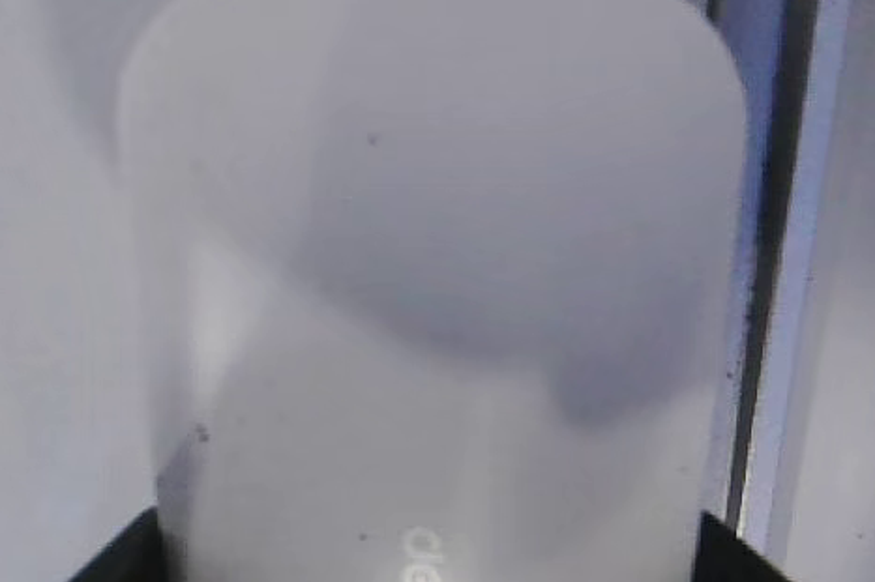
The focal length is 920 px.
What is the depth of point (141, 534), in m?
0.107
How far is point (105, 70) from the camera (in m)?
0.122
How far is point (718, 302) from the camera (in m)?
0.094
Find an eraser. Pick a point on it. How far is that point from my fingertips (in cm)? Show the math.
Where the fingertips would meet: at (423, 564), depth ≈ 12.1 cm
Eraser: at (428, 332), depth ≈ 9.5 cm
Ahead = object depth - fingertip depth = 9.5 - 12.1 = -2.6 cm
Right of the fingertips ≈ 0.1 cm
Down from the fingertips ≈ -3.0 cm
Straight-line distance = √(ahead² + right² + down²) = √((-2.6)² + 0.1² + (-3.0)²) = 4.0 cm
